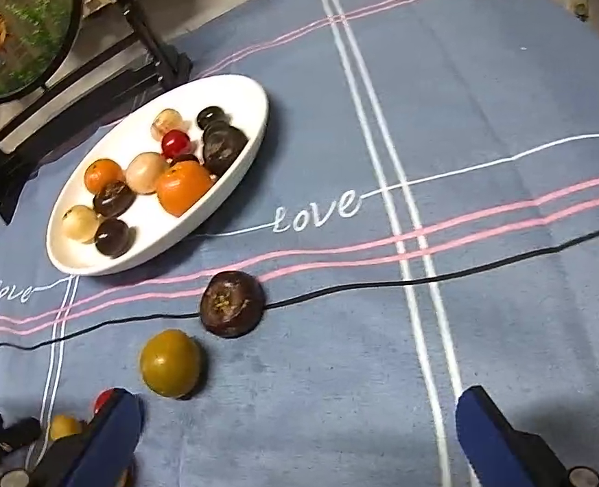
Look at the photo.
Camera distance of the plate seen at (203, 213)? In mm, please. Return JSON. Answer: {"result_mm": 305}
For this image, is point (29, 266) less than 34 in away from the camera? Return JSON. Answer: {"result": true}
